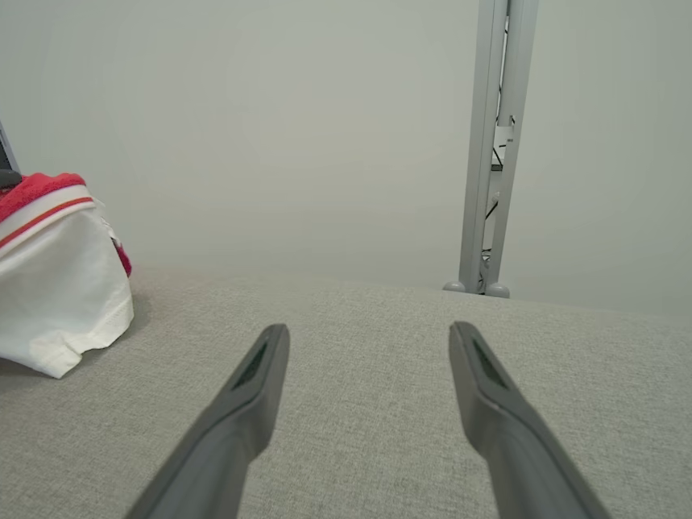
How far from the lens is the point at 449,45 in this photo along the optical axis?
0.569 meters

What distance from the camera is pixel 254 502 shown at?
0.176 m

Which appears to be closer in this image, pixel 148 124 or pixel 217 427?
pixel 217 427

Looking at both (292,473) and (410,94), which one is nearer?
(292,473)

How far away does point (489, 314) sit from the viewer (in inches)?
13.59

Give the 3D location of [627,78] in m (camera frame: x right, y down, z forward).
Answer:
(0.366, -0.236, 0.514)

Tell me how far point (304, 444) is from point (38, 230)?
22.5 cm

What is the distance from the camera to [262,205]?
75.7 centimetres

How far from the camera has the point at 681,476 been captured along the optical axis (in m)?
0.175

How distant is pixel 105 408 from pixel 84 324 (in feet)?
0.301

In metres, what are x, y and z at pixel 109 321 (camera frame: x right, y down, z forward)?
(-0.186, 0.049, 0.314)

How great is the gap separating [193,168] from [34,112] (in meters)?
0.388

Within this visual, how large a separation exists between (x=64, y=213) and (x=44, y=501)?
0.604 ft

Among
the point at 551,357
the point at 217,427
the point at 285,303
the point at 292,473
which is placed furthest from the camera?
the point at 285,303

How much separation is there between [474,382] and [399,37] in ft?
2.004

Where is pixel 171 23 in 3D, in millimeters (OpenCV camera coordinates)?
(-286, -385, 692)

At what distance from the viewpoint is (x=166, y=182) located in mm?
810

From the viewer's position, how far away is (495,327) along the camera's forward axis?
318 millimetres

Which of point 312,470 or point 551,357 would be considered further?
point 551,357

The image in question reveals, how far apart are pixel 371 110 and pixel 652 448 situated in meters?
0.564

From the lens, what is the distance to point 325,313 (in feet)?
1.136

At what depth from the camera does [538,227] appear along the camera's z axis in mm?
615

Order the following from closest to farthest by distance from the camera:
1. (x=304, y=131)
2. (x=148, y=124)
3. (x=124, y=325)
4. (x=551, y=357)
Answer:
(x=551, y=357), (x=124, y=325), (x=304, y=131), (x=148, y=124)
